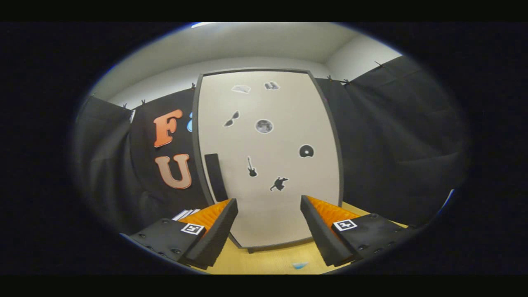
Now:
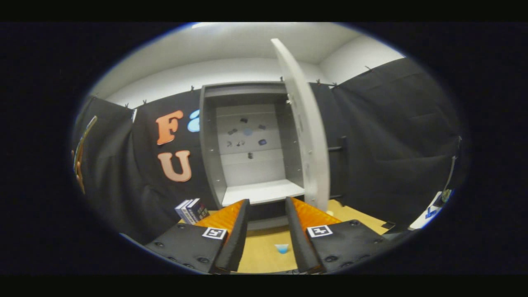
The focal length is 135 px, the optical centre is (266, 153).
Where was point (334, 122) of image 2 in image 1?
[349, 121]
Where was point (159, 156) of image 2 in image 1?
[156, 159]
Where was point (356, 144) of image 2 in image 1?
[373, 144]
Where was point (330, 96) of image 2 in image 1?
[343, 93]
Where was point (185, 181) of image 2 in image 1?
[184, 188]
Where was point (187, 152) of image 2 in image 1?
[186, 156]
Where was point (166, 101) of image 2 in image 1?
[165, 100]
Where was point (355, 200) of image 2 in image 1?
[372, 205]
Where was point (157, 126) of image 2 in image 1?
[155, 127]
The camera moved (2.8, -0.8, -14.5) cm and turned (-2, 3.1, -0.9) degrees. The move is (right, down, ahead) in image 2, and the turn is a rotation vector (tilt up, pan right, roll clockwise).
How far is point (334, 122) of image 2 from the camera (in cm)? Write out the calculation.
Same point in image 1: (349, 121)
Lens distortion: too large to triangulate
Estimated depth: about 124.1 cm
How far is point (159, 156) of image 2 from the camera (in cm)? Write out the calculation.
Same point in image 1: (156, 159)
Lens distortion: too large to triangulate
Estimated depth: about 86.5 cm
